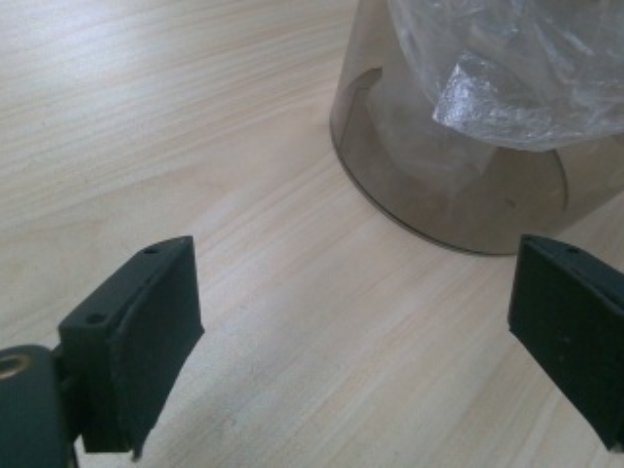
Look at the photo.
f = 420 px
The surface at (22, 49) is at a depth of 8.2 inches.
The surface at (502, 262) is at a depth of 8.0 inches.
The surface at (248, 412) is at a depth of 5.6 inches.
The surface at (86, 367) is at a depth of 2.5 inches.
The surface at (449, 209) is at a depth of 7.1 inches.
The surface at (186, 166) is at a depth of 7.5 inches.
